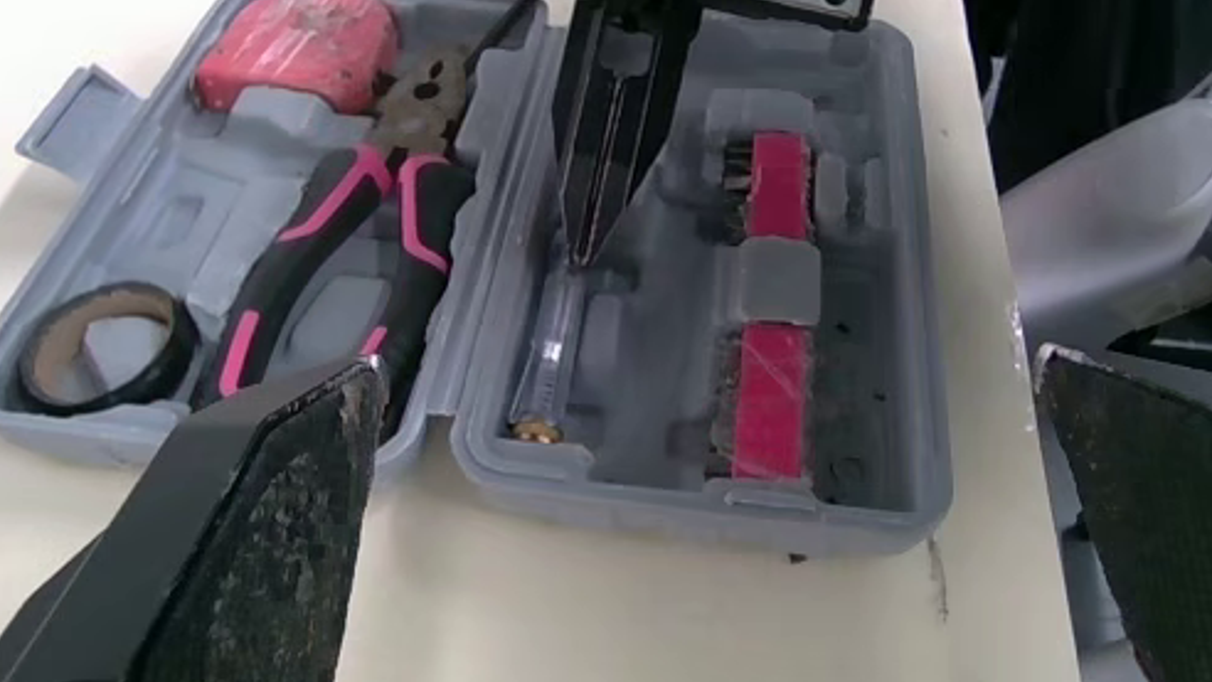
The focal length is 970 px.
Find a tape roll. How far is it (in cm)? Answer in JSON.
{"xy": [50, 348], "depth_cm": 24.2}
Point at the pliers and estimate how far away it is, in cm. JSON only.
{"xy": [402, 156], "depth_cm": 28.9}
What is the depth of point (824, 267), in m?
0.273
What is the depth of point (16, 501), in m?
0.229
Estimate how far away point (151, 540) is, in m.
0.063
